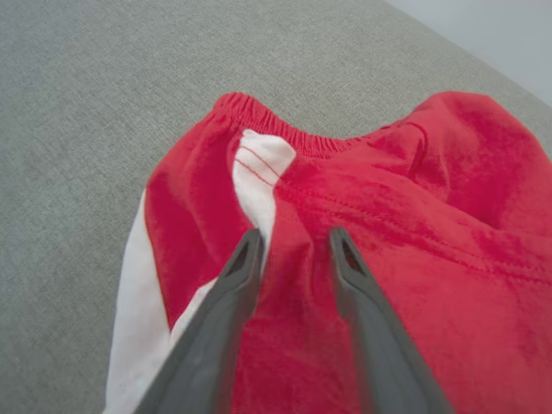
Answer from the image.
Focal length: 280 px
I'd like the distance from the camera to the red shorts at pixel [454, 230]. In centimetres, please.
roughly 11.7 centimetres
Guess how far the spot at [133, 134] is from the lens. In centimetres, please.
roughly 18.1 centimetres
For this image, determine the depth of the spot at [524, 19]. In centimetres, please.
roughly 32.7 centimetres
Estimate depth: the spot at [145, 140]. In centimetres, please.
roughly 17.9 centimetres
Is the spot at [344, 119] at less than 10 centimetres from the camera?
no
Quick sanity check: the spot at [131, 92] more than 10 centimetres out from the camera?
yes
